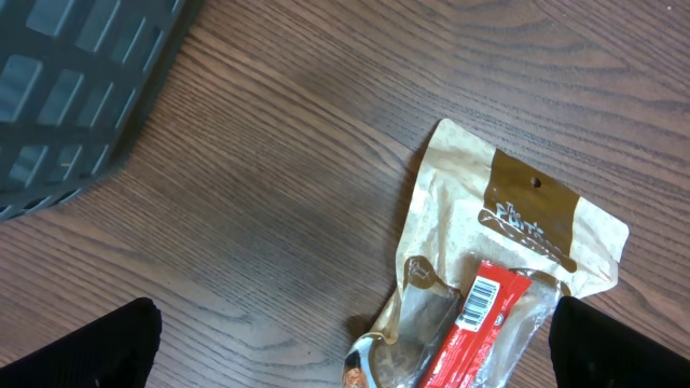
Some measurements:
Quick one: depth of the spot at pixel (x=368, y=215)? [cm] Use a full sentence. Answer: The distance from the camera to the spot at pixel (x=368, y=215) is 25cm.
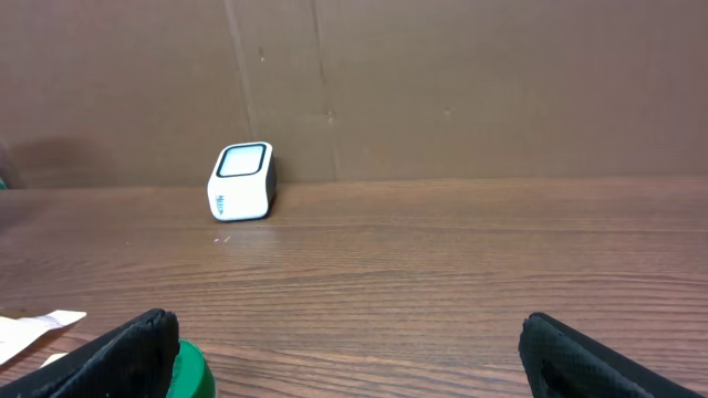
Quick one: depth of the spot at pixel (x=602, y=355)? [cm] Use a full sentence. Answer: The distance from the camera to the spot at pixel (x=602, y=355) is 7cm.
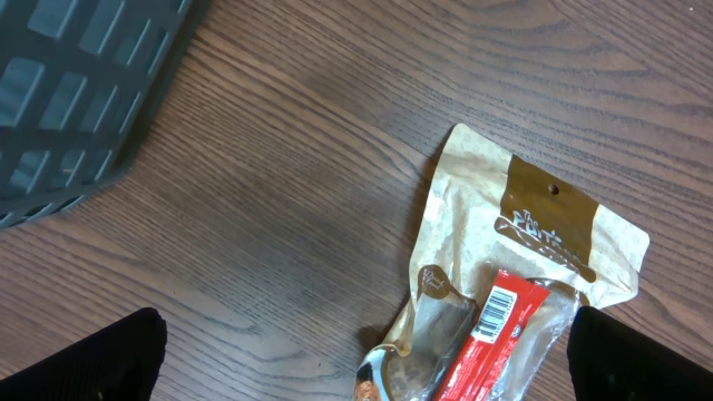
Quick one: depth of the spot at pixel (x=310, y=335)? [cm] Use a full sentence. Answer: The distance from the camera to the spot at pixel (x=310, y=335) is 26cm.
